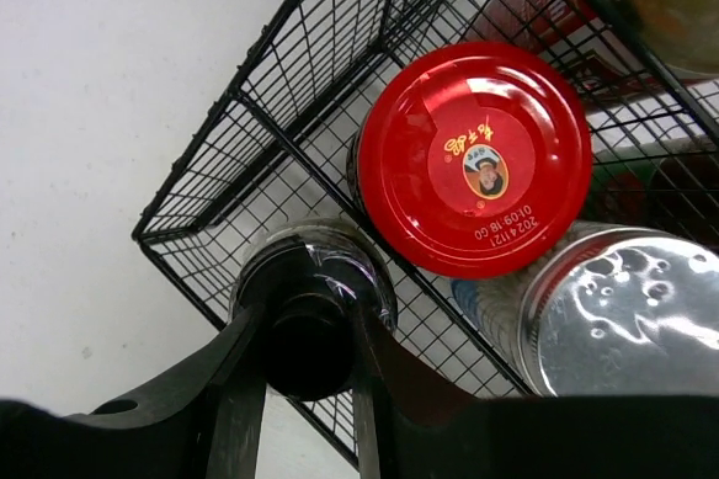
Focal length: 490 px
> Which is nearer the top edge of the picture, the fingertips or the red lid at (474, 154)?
the red lid at (474, 154)
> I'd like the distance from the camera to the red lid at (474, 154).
around 0.132m
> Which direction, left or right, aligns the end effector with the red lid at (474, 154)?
right
